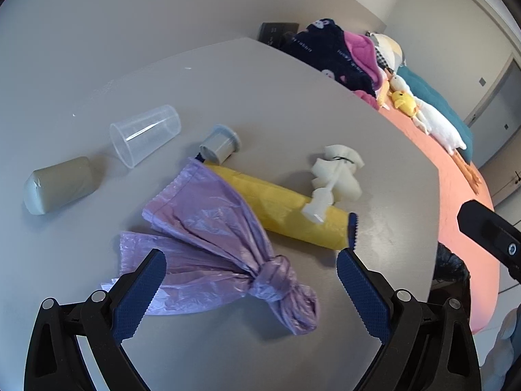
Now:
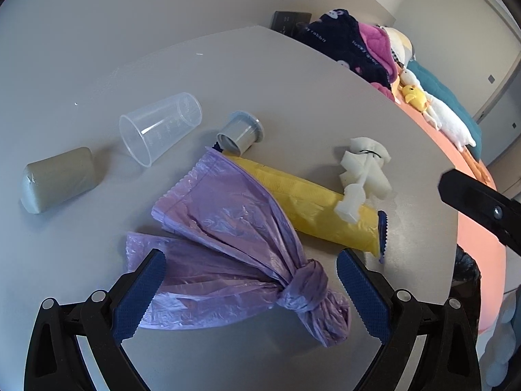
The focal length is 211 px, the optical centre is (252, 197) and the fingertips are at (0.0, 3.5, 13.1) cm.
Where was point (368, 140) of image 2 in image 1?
[341, 147]
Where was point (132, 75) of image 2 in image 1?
[122, 85]
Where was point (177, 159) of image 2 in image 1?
[165, 167]
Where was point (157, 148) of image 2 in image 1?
[141, 153]
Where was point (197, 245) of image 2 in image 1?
[180, 241]
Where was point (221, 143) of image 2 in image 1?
[203, 154]
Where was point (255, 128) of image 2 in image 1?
[233, 140]
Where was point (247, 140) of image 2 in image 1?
[226, 151]
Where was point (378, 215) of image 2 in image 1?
[348, 216]
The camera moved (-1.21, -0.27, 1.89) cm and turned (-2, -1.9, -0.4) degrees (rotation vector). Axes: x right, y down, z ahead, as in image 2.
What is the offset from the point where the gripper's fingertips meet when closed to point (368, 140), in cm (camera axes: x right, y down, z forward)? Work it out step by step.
In image 1: (341, 147)
Lens distortion: too large to triangulate
Estimated depth ≈ 16.2 cm
Right of the camera ≈ 10.2 cm
Down from the camera ≈ -5.0 cm
Offset = (right, down, depth) - fingertips = (10.2, -5.0, 16.2) - (0.0, 3.5, 13.1) = (10.2, -8.5, 3.1) cm
Between the fingers? no
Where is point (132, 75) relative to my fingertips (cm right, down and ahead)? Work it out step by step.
In image 1: (122, 85)
Lens distortion: too large to triangulate
Estimated depth ≈ 19.0 cm
Right of the camera ≈ -14.3 cm
Down from the camera ≈ -14.5 cm
Offset = (right, down, depth) - fingertips = (-14.3, -14.5, 19.0) - (0.0, 3.5, 13.1) = (-14.3, -18.0, 5.9) cm
Between the fingers? no
